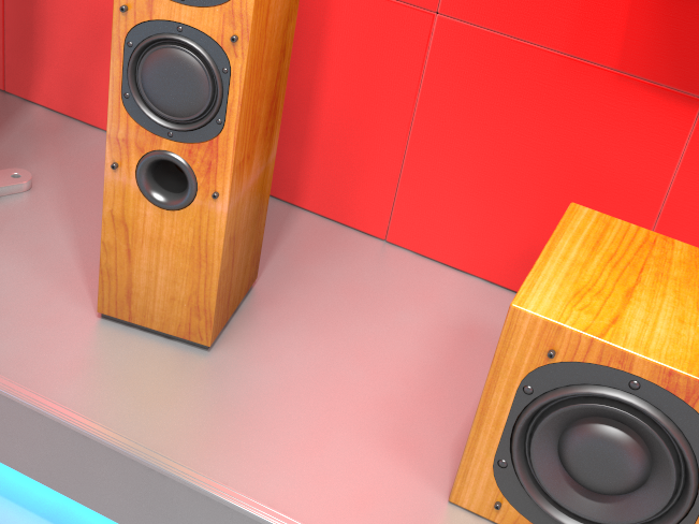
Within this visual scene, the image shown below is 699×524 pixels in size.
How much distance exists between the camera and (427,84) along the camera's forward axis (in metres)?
1.80

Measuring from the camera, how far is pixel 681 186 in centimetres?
168

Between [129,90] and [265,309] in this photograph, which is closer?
[129,90]

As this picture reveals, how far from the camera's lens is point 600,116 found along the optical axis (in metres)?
1.69

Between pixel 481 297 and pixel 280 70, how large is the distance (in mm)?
645

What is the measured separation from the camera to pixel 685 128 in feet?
5.35

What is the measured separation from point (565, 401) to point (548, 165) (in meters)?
0.64

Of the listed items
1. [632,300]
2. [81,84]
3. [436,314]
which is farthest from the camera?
[81,84]

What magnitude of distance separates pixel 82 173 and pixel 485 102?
0.86 metres

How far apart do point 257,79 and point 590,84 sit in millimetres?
627

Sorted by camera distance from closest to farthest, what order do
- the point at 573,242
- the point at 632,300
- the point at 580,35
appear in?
the point at 632,300
the point at 573,242
the point at 580,35

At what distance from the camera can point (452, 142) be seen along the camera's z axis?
1.83 meters

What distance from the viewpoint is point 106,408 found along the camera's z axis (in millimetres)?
1451

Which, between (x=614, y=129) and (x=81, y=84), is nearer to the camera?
(x=614, y=129)

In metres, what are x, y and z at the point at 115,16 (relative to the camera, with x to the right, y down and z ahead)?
(-0.33, -0.35, 1.34)

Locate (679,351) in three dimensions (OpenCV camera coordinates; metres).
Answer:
(0.42, 0.11, 1.19)

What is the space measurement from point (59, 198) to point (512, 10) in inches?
37.8

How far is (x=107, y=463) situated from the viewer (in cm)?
141

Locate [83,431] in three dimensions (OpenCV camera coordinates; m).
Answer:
(-0.38, 0.24, 1.40)

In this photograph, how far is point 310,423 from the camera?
1.50 metres

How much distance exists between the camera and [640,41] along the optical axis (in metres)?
1.60

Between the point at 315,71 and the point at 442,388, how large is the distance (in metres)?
0.69
